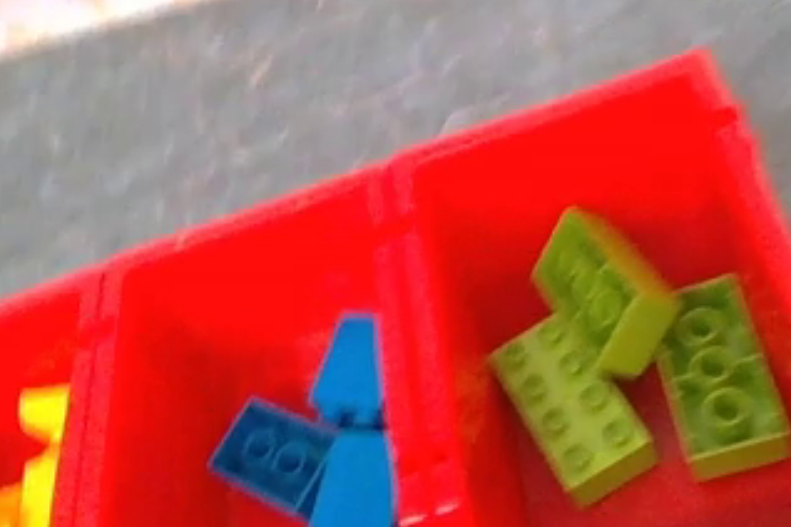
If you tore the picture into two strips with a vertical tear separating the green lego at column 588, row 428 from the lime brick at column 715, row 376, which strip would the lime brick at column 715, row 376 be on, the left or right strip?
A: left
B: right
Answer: B
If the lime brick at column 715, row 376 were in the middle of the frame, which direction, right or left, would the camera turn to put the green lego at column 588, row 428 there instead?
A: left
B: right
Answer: A
